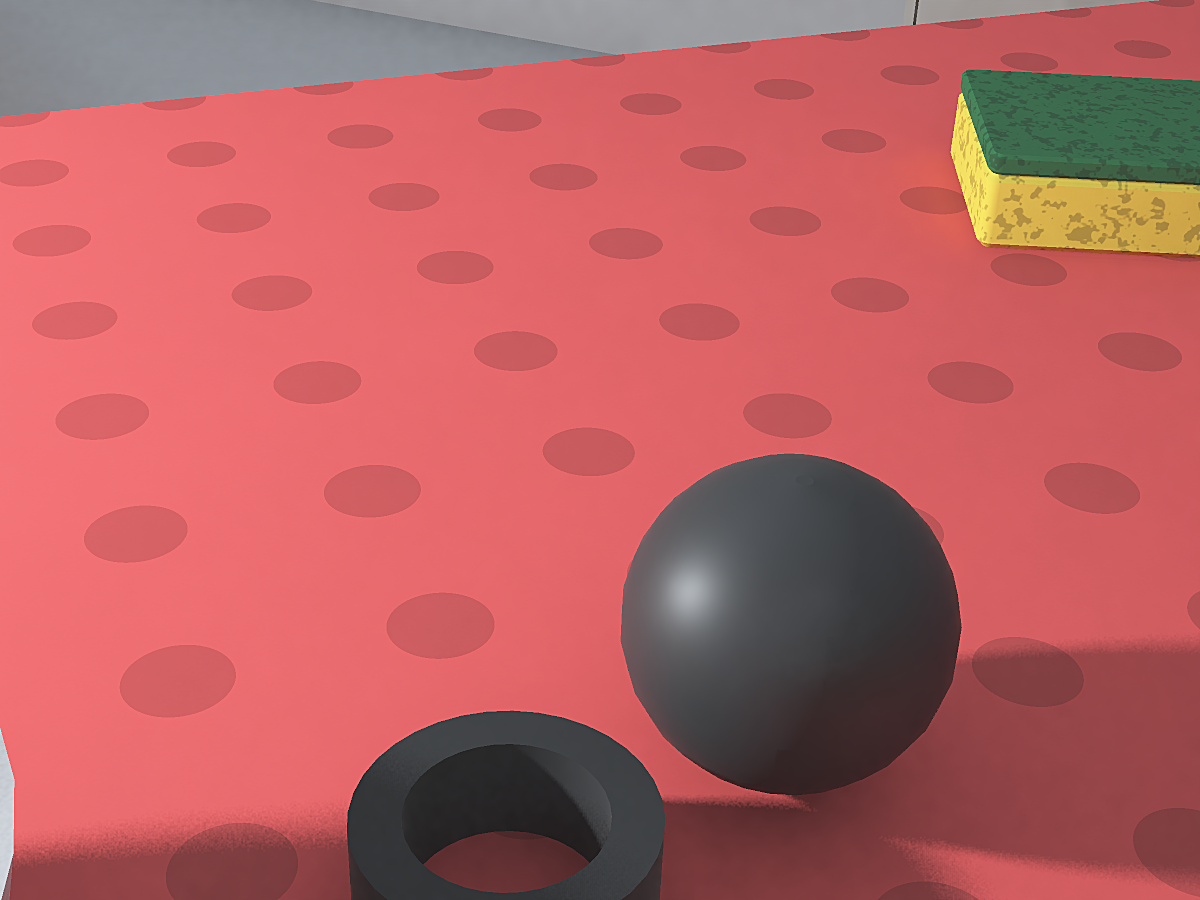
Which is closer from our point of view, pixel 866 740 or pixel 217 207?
pixel 866 740

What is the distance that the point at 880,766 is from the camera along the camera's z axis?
27.7cm

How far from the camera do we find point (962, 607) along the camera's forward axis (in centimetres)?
34.1

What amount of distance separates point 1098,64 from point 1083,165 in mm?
175

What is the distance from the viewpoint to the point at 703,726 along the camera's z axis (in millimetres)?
269

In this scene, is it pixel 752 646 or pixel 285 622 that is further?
pixel 285 622

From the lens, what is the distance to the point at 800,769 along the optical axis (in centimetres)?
26.9

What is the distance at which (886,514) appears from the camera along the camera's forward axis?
0.27m

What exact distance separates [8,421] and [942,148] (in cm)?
30.7

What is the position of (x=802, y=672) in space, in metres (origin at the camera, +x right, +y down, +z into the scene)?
(0.031, 0.034, 0.260)

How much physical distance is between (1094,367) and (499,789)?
218 millimetres

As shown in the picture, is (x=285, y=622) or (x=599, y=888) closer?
(x=599, y=888)

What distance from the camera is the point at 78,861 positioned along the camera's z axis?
275 millimetres

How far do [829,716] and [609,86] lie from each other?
0.37m

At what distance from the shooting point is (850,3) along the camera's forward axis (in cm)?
278.6

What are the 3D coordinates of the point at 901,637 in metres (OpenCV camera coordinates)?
(0.047, 0.029, 0.264)

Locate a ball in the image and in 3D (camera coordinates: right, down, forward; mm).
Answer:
(790, 624), at (29, 27, 260)

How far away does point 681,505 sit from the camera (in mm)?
280
